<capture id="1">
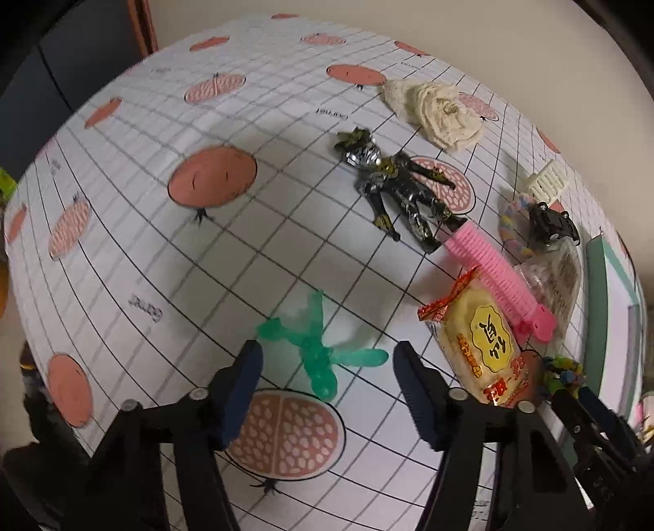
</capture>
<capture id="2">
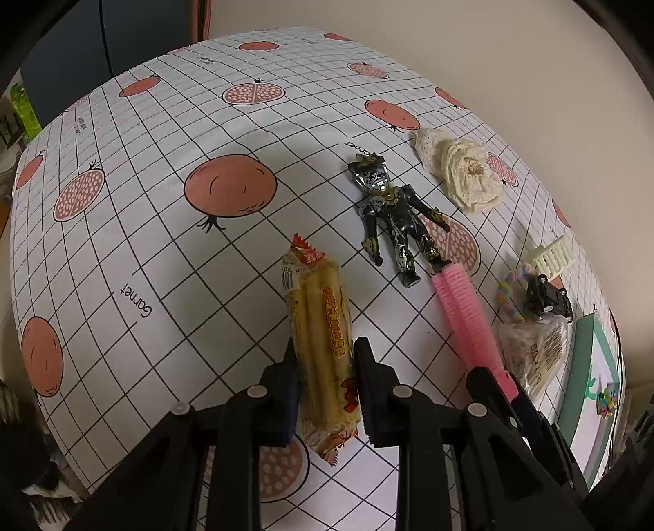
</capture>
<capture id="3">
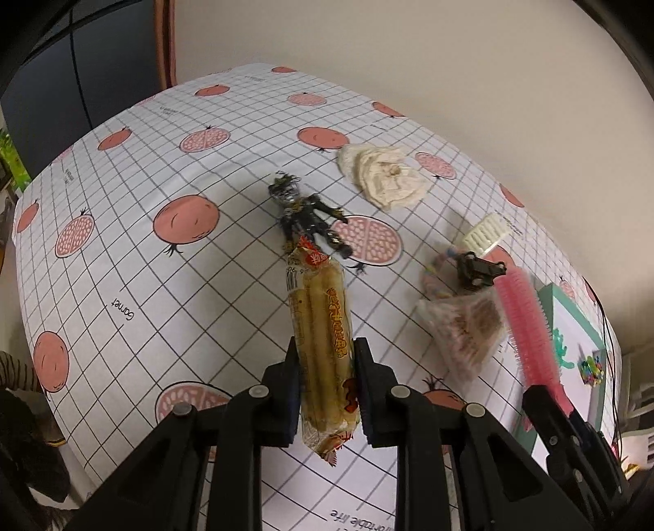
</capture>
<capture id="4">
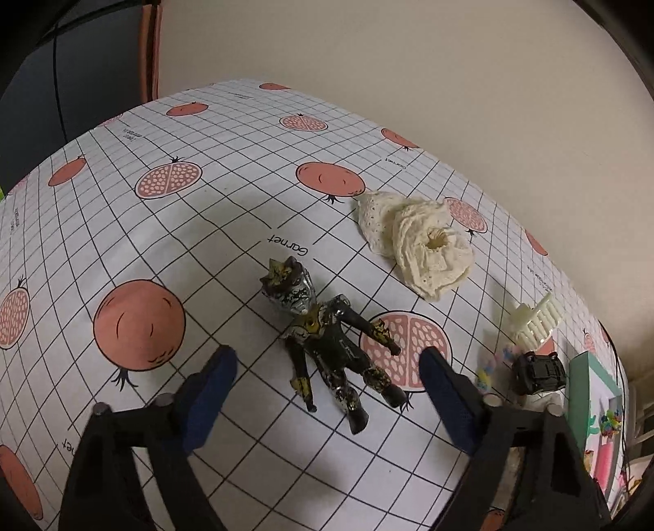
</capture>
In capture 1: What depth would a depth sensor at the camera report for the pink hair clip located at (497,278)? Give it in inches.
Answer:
5.4
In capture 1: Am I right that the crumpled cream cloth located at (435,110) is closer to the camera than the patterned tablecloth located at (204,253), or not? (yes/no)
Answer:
No
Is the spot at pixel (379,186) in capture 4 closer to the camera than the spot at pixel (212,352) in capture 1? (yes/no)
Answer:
No
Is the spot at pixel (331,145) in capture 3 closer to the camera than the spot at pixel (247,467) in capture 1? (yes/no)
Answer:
No
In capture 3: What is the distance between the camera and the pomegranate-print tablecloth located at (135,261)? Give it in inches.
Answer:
7.2
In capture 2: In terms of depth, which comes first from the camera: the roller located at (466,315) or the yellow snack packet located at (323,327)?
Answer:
yellow snack packet
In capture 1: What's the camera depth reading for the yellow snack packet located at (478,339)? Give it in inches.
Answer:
4.8
